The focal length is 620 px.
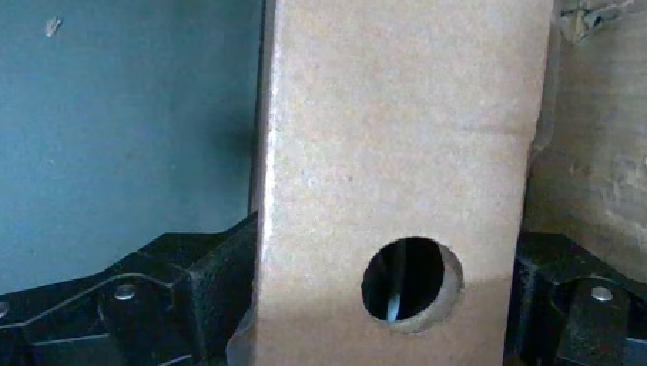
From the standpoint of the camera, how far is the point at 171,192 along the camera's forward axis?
0.860ft

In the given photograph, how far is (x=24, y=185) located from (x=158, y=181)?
5.2cm

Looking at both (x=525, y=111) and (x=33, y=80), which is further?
(x=33, y=80)

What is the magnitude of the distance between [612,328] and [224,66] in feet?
0.627

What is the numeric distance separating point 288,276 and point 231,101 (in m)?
0.152

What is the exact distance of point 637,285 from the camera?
4.53 inches

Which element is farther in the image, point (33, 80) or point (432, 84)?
point (33, 80)

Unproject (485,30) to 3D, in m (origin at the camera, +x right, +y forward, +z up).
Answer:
(0.031, 0.119, 0.029)

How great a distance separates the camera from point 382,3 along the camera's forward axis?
0.116 metres

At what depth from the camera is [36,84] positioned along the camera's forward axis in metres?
0.242

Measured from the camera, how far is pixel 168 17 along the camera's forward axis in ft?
0.806

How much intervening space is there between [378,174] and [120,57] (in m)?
0.163

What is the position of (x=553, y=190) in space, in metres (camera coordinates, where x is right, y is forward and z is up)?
(0.060, 0.160, -0.002)

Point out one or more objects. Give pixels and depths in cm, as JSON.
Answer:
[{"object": "cardboard box", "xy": [392, 165], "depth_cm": 12.0}]

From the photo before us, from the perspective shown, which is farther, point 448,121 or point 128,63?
point 128,63

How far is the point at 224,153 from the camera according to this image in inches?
10.34

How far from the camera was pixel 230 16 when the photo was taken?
0.822ft

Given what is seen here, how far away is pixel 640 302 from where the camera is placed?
111 millimetres
